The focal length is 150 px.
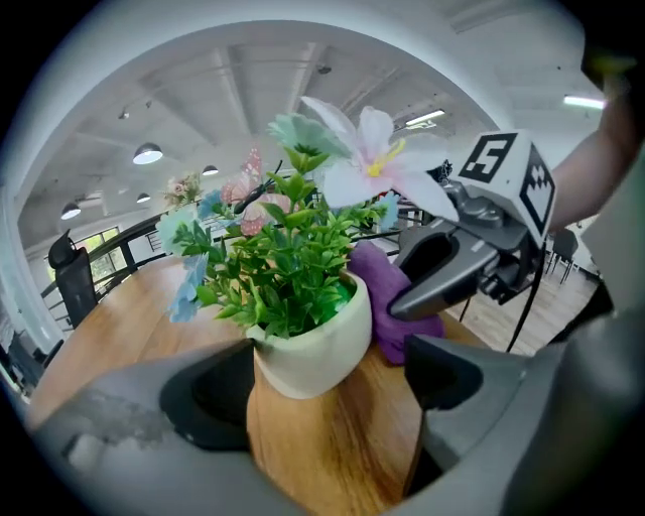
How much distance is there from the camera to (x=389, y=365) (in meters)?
0.14

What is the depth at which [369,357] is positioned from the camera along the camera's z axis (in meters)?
0.15

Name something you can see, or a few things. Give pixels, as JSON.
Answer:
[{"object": "cream pot", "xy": [317, 348]}, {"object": "cloth", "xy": [385, 299]}]

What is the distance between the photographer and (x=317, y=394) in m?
0.11

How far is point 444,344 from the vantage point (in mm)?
84

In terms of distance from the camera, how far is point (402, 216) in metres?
1.82
